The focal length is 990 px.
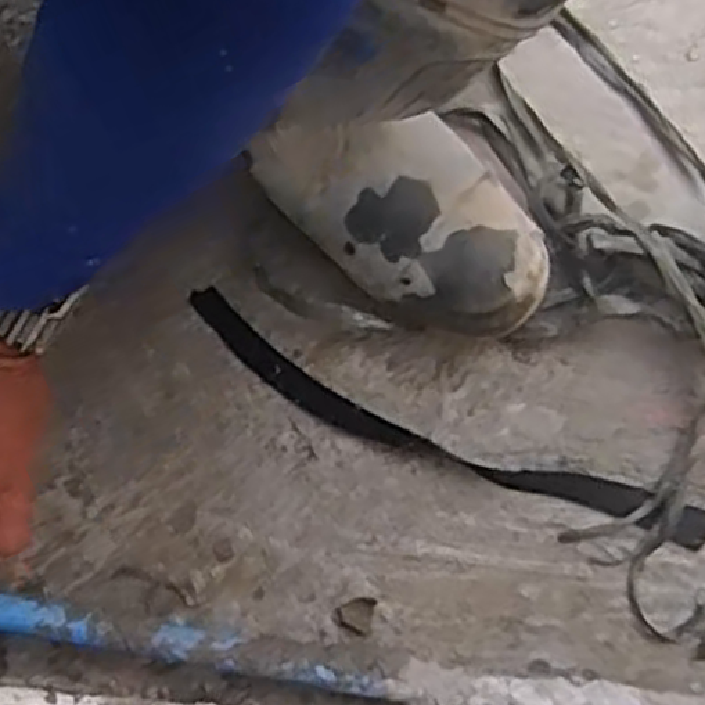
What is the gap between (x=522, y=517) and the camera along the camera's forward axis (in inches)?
25.05

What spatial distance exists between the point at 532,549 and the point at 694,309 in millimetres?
181

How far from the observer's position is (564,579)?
0.630 m

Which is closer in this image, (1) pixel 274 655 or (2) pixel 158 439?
(1) pixel 274 655

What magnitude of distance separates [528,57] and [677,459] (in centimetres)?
30.0

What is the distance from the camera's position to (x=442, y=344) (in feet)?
2.181

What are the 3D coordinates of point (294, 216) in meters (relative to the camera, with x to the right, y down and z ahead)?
(-0.037, -0.087, 0.628)

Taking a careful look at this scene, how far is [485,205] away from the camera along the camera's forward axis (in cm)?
62.1

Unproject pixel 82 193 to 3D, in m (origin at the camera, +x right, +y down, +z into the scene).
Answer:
(-0.113, -0.067, 0.405)

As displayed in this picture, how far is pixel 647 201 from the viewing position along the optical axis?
2.326ft

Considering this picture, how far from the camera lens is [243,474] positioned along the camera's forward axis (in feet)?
2.056

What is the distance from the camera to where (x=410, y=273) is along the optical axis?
61.1 centimetres

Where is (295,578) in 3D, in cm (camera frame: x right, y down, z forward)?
(-3.5, 13.7, 61.5)

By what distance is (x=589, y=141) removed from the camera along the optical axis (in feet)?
2.340

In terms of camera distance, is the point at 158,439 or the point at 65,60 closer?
the point at 65,60

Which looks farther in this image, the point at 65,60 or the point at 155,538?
the point at 155,538

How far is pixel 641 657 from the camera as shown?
0.625m

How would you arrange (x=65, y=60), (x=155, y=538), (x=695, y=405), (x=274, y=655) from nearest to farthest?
(x=65, y=60), (x=274, y=655), (x=155, y=538), (x=695, y=405)

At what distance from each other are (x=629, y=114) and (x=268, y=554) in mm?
400

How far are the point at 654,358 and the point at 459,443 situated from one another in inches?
6.06

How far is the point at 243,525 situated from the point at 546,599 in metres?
0.188

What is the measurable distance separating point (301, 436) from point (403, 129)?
0.672 ft

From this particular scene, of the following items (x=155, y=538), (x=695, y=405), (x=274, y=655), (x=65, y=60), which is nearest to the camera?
(x=65, y=60)
